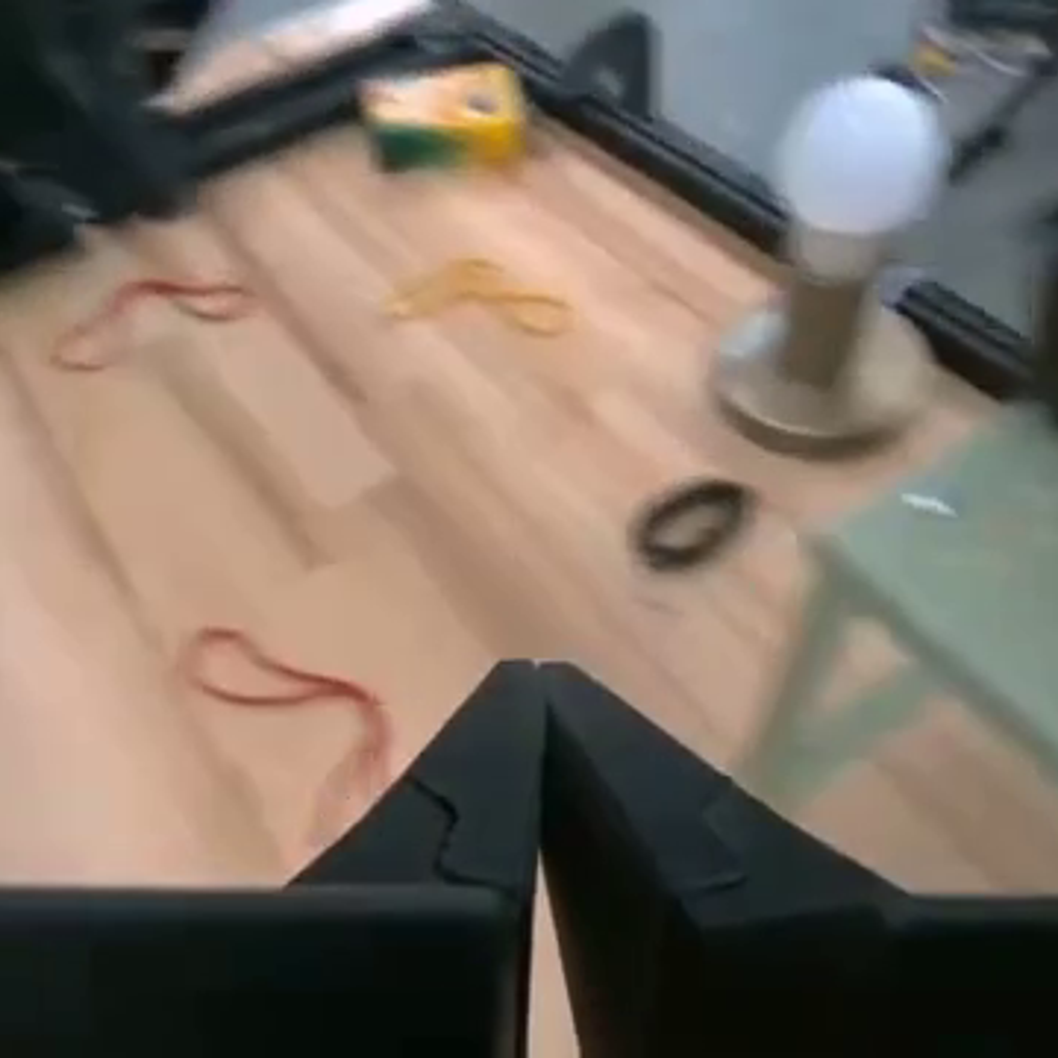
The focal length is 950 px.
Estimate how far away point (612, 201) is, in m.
0.585
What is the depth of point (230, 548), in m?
0.442
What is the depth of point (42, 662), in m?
0.412
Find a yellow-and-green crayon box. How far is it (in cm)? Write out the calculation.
Position in the image: (445, 119)
Edge pixels: (367, 122), (525, 112)
Apparent size = sqrt((525 - 367)^2 + (122 - 112)^2) = 158 px
Actual size ≈ 10.3 cm
Depth = focal length * actual size / apparent size = 950 * 10.3 / 158 = 61.9 cm
